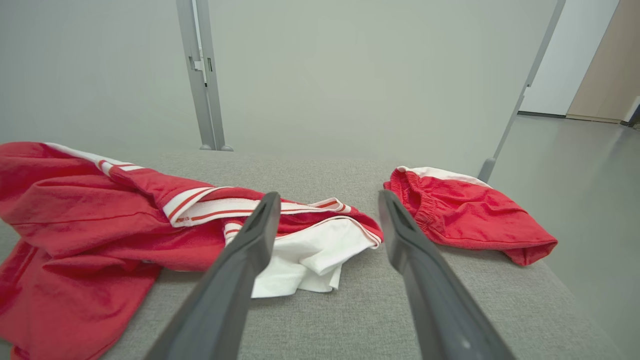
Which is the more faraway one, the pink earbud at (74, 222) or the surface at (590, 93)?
not in view

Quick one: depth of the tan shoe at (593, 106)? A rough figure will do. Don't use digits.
tan shoe not visible

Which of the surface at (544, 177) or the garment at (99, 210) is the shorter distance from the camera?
the garment at (99, 210)

